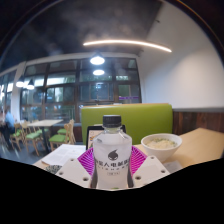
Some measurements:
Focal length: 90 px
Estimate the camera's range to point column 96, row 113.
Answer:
1.059 m or so.
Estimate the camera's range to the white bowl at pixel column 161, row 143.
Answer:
0.342 m or so.
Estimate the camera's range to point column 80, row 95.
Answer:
2.700 m or so.
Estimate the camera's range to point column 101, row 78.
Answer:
2.803 m or so.
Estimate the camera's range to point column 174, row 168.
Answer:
0.215 m or so.
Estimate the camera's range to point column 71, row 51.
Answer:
2.118 m or so.
